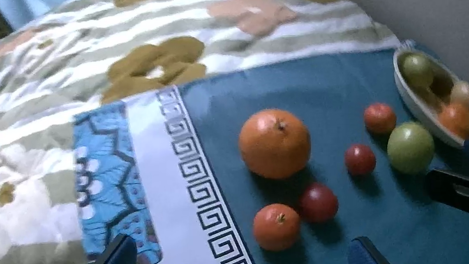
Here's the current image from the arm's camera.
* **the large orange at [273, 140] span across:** 0.058 m.
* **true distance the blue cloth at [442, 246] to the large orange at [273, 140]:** 0.219 m.
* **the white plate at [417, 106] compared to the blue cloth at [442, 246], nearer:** The blue cloth.
